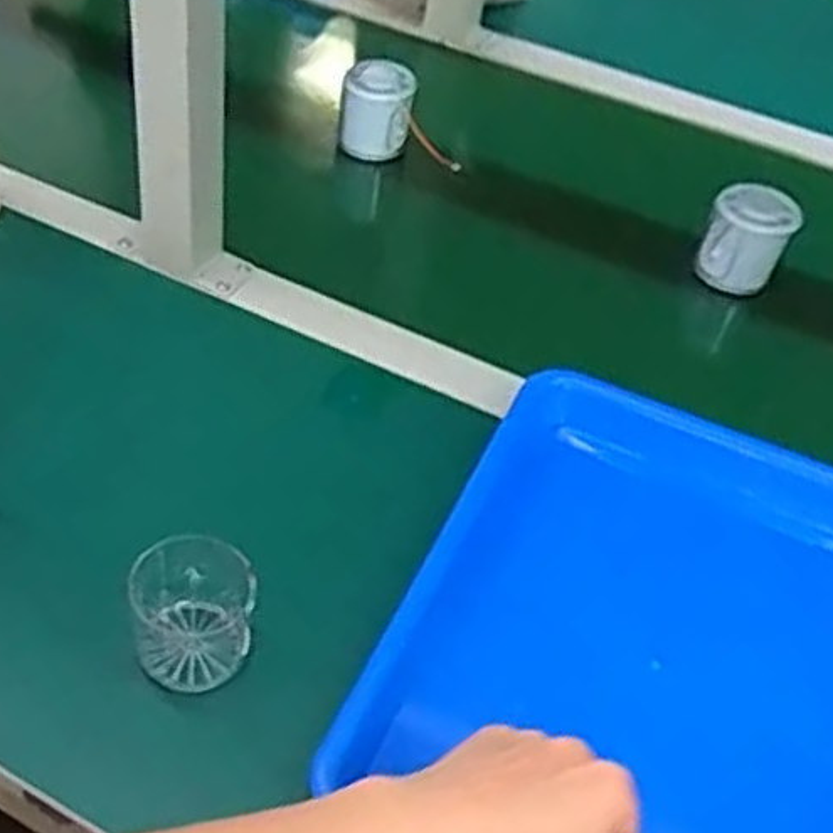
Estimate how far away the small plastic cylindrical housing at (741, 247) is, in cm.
75.6
